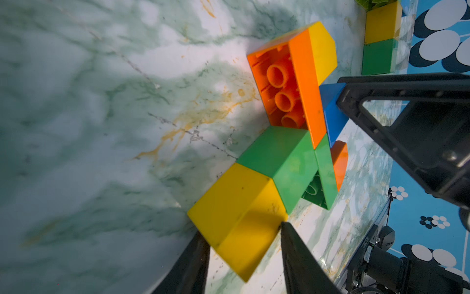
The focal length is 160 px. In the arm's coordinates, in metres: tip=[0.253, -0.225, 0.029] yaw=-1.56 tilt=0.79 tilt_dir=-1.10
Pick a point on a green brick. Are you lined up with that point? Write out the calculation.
Green brick: pixel (279, 158)
Where the gripper would land if it went straight down: (242, 231)
Offset right in the image ≈ 0.018 m
Offset up in the image ≈ 0.040 m
Image right, in the arm's axes = (cos(yaw), sin(yaw)) = (cos(-1.56), sin(-1.56)) = (0.011, -1.000)
Image up, in the arm's axes = (-sin(yaw), cos(yaw)) = (1.000, 0.011)
Move = offset right × image right + offset up × image up = 0.018 × (0.011, -1.000) + 0.040 × (1.000, 0.011) = (0.040, -0.018) m
New position = tip + move = (0.253, -0.225) + (0.040, -0.018) = (0.293, -0.243) m
Distance to move = √(0.040² + (-0.018)²) = 0.044 m
Lined up (within 0.02 m)? 0.044 ≥ 0.02, so no
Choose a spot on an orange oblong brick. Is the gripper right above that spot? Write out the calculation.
Orange oblong brick: pixel (305, 84)
Where the gripper would land if it went straight down: (242, 231)
Offset right in the image ≈ 0.033 m
Offset up in the image ≈ 0.078 m
Image right, in the arm's axes = (cos(yaw), sin(yaw)) = (cos(-1.56), sin(-1.56)) = (0.011, -1.000)
Image up, in the arm's axes = (-sin(yaw), cos(yaw)) = (1.000, 0.011)
Move = offset right × image right + offset up × image up = 0.033 × (0.011, -1.000) + 0.078 × (1.000, 0.011) = (0.078, -0.032) m
New position = tip + move = (0.253, -0.225) + (0.078, -0.032) = (0.331, -0.257) m
Distance to move = √(0.078² + (-0.032)²) = 0.084 m
Lined up (within 0.02 m)? 0.084 ≥ 0.02, so no
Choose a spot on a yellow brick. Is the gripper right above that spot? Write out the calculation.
Yellow brick: pixel (229, 204)
Where the gripper would land if it went straight down: (242, 231)
Offset right in the image ≈ -0.011 m
Offset up in the image ≈ 0.020 m
Image right, in the arm's axes = (cos(yaw), sin(yaw)) = (cos(-1.56), sin(-1.56)) = (0.011, -1.000)
Image up, in the arm's axes = (-sin(yaw), cos(yaw)) = (1.000, 0.011)
Move = offset right × image right + offset up × image up = -0.011 × (0.011, -1.000) + 0.020 × (1.000, 0.011) = (0.020, 0.011) m
New position = tip + move = (0.253, -0.225) + (0.020, 0.011) = (0.273, -0.214) m
Distance to move = √(0.020² + 0.011²) = 0.023 m
Lined up (within 0.02 m)? 0.023 ≥ 0.02, so no
